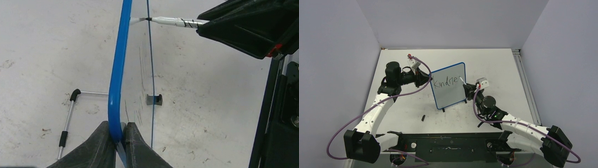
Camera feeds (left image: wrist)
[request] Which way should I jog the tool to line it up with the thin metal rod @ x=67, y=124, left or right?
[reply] Left
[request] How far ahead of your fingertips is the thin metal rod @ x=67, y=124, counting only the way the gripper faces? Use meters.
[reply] Roughly 0.147 meters
